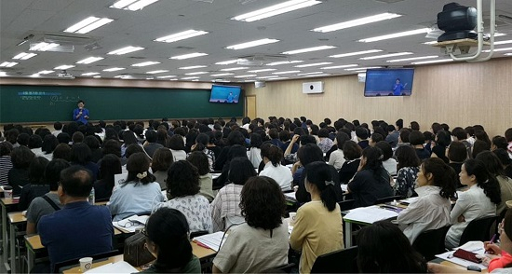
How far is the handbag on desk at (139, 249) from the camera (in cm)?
267.6
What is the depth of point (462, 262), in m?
2.833
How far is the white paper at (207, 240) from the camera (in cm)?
319.1
